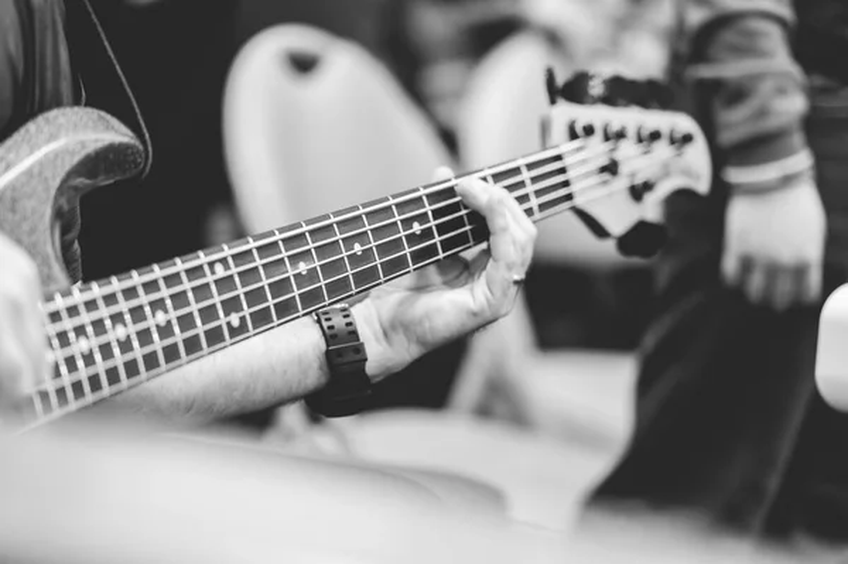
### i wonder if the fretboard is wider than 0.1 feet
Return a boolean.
true

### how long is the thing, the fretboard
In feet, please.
about 1.9 feet

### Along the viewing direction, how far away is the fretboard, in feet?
about 4.8 feet

